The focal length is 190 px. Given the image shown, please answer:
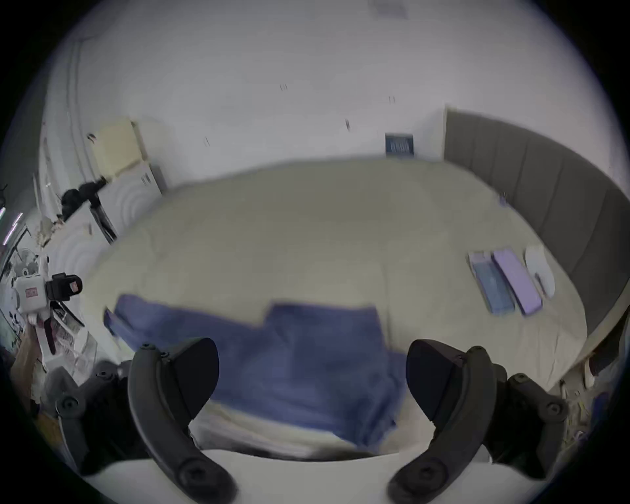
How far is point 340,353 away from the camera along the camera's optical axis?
0.799 ft

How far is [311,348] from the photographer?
0.836 feet

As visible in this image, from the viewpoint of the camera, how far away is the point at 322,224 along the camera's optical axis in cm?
48.0

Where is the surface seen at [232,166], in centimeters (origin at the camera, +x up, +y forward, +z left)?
(61.4, 115.9, 59.1)

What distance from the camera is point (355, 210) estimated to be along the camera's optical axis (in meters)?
0.509

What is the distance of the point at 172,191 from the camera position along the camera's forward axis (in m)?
1.166

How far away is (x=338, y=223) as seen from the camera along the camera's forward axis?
475 millimetres

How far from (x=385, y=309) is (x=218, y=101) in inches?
55.78

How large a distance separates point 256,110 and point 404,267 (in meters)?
1.180

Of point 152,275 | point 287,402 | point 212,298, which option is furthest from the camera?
point 152,275

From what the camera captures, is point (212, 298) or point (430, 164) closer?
point (212, 298)

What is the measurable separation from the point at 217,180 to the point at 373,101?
109.4 cm

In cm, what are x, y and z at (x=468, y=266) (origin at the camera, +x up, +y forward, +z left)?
(-3.0, 30.7, -32.3)

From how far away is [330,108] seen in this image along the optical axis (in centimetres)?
85.5

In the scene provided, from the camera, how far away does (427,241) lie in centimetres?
38.0

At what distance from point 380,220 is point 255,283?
340 millimetres

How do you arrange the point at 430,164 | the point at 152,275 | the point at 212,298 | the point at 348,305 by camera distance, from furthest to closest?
1. the point at 430,164
2. the point at 152,275
3. the point at 212,298
4. the point at 348,305

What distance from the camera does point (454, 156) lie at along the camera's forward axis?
69.7 cm

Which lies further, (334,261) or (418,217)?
(418,217)

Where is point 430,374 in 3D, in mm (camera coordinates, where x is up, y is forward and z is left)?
(-54, 61, -51)

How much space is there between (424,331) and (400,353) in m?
0.055

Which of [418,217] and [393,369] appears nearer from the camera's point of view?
[393,369]

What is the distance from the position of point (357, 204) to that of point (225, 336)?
47.5cm
